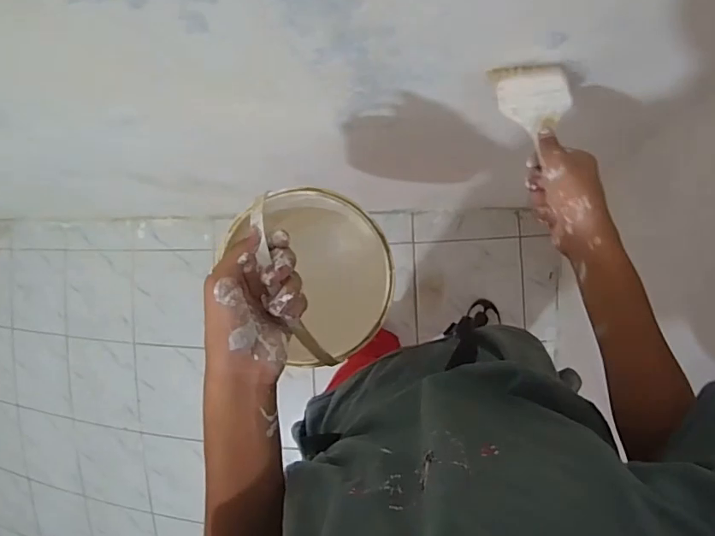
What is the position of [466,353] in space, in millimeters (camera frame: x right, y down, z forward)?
(103, 84, 494)

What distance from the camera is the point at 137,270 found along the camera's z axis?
5.414 feet

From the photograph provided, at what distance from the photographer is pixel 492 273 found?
4.786ft

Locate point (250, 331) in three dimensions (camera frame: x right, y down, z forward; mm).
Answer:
(-76, 47, 371)

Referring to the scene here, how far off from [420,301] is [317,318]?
0.800 metres

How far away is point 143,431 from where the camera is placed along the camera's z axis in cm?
163.5

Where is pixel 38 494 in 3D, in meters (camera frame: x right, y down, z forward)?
(-1.261, 0.943, 1.670)

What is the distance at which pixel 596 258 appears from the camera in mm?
403

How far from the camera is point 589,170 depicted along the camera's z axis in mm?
427

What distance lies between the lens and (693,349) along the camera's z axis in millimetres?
567

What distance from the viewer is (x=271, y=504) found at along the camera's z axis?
0.393m

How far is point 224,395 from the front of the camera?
0.369 m

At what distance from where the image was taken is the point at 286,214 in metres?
0.675

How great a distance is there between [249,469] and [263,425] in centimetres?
3.9

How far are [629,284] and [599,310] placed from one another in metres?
0.035
